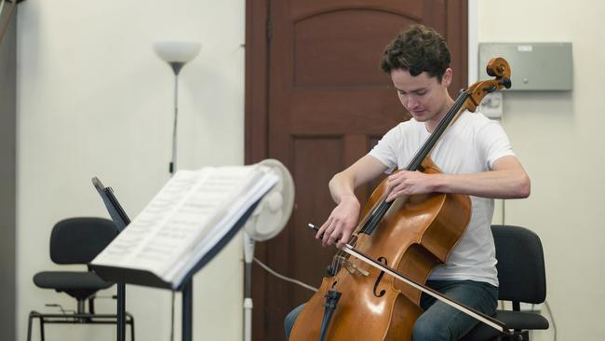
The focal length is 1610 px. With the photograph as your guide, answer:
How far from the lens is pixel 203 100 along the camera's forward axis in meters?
8.23

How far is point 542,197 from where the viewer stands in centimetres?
750

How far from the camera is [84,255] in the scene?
312 inches

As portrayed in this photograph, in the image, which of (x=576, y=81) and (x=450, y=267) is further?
(x=576, y=81)

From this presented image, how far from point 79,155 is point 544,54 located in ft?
8.42

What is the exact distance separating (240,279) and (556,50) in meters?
2.00

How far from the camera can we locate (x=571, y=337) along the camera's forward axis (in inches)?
295

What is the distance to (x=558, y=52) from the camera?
740 cm

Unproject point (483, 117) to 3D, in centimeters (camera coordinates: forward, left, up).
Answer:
(488, -55, 16)

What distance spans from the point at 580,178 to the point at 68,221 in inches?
99.2

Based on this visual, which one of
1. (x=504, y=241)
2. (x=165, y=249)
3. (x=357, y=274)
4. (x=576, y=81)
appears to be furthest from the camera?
(x=576, y=81)

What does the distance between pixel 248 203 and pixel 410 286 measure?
1235 mm

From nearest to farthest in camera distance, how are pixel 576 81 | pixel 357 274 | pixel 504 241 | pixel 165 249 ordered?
pixel 165 249 < pixel 357 274 < pixel 504 241 < pixel 576 81

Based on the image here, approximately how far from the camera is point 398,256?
14.2 feet

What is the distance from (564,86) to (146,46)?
88.8 inches

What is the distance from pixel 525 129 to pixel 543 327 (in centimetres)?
216

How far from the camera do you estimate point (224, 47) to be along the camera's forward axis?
8.22 m

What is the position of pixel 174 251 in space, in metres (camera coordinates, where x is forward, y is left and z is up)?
(3.01, 0.24, -0.15)

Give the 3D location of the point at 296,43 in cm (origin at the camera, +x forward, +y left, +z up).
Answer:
(811, 3, 64)

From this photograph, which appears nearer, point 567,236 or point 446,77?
point 446,77

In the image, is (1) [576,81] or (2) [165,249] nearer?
(2) [165,249]

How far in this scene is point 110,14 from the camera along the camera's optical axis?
8406mm

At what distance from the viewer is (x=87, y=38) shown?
844 centimetres
